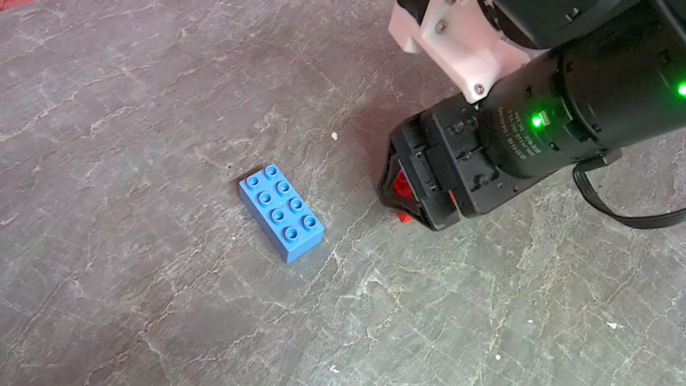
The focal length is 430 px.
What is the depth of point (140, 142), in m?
0.342
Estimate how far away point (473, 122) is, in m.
0.252
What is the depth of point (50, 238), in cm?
29.8
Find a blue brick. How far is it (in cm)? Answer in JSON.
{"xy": [280, 212], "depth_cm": 30.0}
